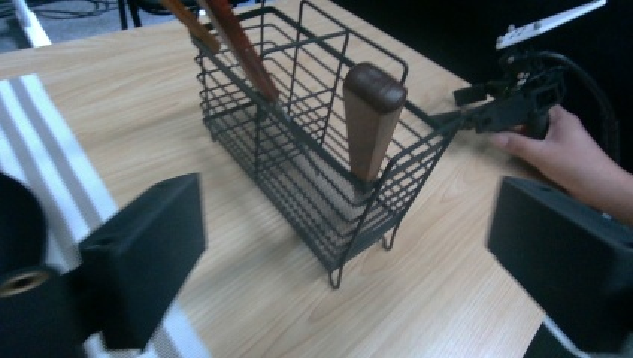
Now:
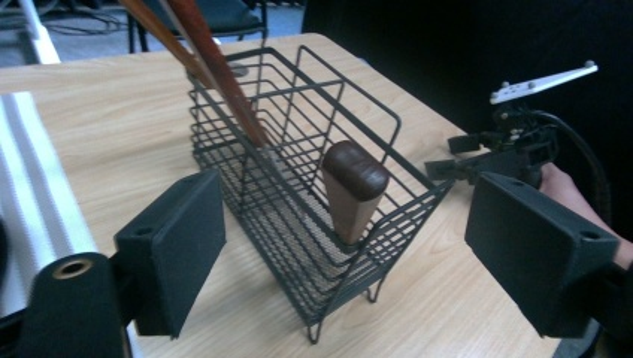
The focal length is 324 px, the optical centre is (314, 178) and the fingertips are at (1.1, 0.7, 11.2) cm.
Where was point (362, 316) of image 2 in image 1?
[379, 263]
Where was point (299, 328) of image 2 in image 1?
[321, 276]
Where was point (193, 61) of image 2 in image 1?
[197, 25]
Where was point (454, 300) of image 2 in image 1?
[466, 243]
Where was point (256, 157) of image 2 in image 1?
[270, 113]
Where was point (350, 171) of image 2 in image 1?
[371, 88]
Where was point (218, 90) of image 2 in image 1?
[229, 47]
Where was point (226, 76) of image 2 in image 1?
[236, 31]
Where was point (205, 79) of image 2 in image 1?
[212, 42]
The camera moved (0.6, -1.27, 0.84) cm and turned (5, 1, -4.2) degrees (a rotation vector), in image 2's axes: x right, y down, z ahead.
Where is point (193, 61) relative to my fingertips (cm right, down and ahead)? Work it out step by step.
Match in image 1: (197, 25)
Lens distortion: small
Without the rotation = (197, 25) rotated by (-5, -1, 4.2) degrees = (205, 50)
Shift in x = 205 - 193 = 12 px
Pixels from centre = 205 - 314 = -109 px
Depth = (focal length · move right - pixels from centre · move ahead) / shift = (324 · 0.6 - (-109) · 0.84) / 12 = (194.4 - (-91.56)) / 12 = 285.96 / 12 = 23.8 cm
Right of the camera = (x - centre x) · depth / focal length = (193 - 314) · 23.8 / 324 = -8.9 cm
Down from the camera = (y - centre y) · depth / focal length = (61 - 178) · 23.8 / 324 = -8.6 cm
Offset = (right, down, depth) - fingertips = (-8.9, -8.6, 23.8) - (1.1, 0.7, 11.2) = (-10.0, -9.3, 12.6) cm
Between the fingers? no
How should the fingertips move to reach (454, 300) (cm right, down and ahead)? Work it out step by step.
Match in image 1: (466, 243)
Lens distortion: small
Without the rotation = (466, 243) rotated by (-5, -1, 4.2) degrees = (456, 283)
Shift in y = 283 - 300 = -17 px
Pixels from centre = 283 - 178 = 105 px
Depth = (focal length · move down - pixels from centre · move ahead) / shift = (324 · (-1.27) - 105 · 0.84) / (-17) = (-411.48 - 88.2) / (-17) = -499.68 / (-17) = 29.4 cm
Right of the camera ≈ 12.8 cm
Down from the camera ≈ 11.2 cm
Offset = (right, down, depth) - fingertips = (12.8, 11.2, 29.4) - (1.1, 0.7, 11.2) = (11.7, 10.5, 18.2) cm
Between the fingers? no
